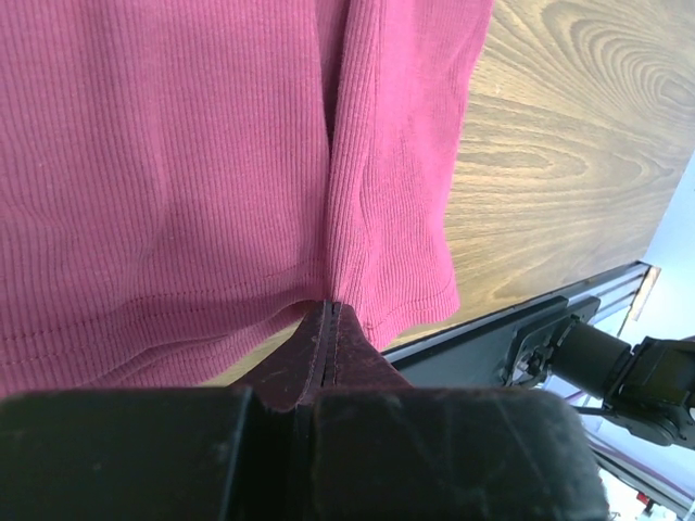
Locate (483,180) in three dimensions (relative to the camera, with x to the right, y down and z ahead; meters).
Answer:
(0.074, -0.048, 0.236)

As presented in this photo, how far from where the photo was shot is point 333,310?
13.1cm

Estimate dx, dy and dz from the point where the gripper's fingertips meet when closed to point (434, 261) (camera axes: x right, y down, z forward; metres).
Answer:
(0.044, -0.019, 0.042)

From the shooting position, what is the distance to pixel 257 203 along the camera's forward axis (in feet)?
0.44

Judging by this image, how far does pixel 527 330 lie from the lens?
372mm

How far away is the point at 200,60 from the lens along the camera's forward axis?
0.11 meters

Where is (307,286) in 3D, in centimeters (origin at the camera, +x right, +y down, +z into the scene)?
(-1.6, 0.7, 15.9)

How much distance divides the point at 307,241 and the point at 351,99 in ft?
0.17

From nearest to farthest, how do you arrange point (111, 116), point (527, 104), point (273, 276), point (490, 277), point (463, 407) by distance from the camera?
1. point (463, 407)
2. point (111, 116)
3. point (273, 276)
4. point (527, 104)
5. point (490, 277)

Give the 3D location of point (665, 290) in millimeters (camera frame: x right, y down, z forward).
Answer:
(479, 36, 640)

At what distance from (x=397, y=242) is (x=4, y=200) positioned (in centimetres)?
12.7

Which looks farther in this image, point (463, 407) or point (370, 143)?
point (370, 143)

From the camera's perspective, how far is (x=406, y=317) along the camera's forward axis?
185 mm

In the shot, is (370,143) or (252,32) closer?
(252,32)

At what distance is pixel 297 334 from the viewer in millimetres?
110

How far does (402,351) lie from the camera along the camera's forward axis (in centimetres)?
25.0

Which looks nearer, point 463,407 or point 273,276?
point 463,407

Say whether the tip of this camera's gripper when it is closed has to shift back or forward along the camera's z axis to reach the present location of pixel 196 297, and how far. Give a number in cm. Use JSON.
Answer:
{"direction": "back", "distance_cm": 1.8}

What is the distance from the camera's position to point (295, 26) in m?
0.12

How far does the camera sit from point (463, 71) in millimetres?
176

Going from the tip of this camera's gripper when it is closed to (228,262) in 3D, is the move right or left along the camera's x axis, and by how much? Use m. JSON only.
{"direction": "left", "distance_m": 0.033}

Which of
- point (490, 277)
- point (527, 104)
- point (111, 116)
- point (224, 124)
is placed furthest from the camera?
point (490, 277)

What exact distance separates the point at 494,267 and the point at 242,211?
0.21 m

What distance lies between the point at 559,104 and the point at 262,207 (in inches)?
8.51

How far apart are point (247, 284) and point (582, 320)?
0.45m

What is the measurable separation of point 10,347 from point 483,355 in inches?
11.93

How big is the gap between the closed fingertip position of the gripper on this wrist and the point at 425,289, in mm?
55
